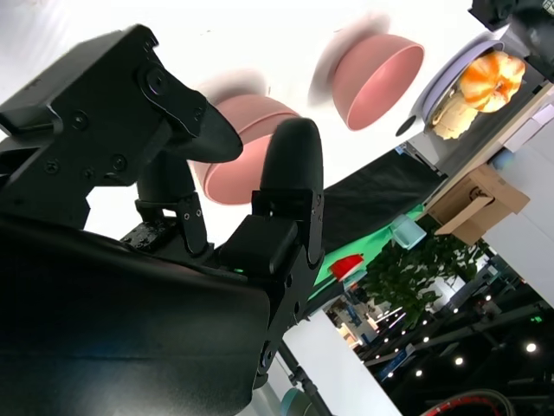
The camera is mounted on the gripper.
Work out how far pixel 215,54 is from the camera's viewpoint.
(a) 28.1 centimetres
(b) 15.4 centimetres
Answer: (a)
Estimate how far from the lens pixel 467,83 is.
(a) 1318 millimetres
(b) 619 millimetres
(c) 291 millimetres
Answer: (b)
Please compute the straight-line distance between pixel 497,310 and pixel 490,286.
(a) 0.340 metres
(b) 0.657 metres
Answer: (a)
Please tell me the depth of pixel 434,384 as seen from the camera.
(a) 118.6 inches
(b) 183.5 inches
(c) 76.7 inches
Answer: (b)
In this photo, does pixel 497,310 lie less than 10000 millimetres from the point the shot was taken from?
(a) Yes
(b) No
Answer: (a)
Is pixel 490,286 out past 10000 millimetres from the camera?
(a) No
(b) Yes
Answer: (a)
